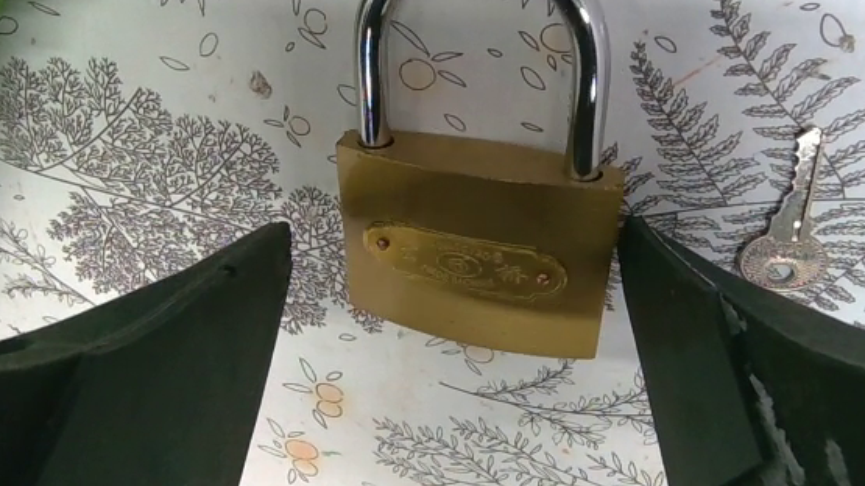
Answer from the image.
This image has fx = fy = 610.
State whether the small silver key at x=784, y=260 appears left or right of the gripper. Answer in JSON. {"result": "right"}
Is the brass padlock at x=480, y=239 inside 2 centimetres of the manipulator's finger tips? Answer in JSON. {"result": true}
